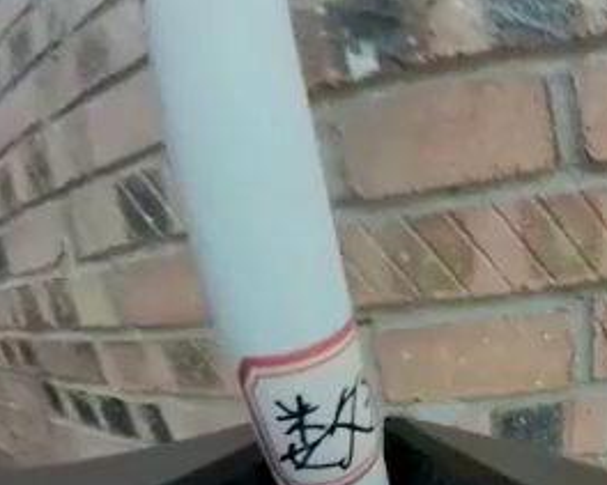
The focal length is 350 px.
Identify whichever of point (435, 267) and point (63, 389) lies farther from the camera. Reply in plain English.
Of point (435, 267) and point (63, 389), the more remote from the camera is point (63, 389).
Identify whichever of point (497, 17) and point (166, 419) lies farther from the camera. Reply in plain English.
Of point (497, 17) and point (166, 419), the more remote from the camera is point (166, 419).
Identify whichever of point (573, 83) and point (474, 334) lies farther from the camera. Reply in plain English.
Of point (573, 83) and point (474, 334), the more remote from the camera is point (474, 334).
Give the depth of point (355, 175) relative to the camera. Reply in plain English.
Looking through the camera, point (355, 175) is about 17.9 cm away.
What distance separates point (355, 175) from point (474, 334)? Reply in plain English.
Measured point to point, point (355, 175) and point (474, 334) are 10.8 cm apart.
distance point (63, 389) and point (166, 419)
Reply in plain English.
As the crow flies, point (63, 389) to point (166, 419) is 16.6 cm.
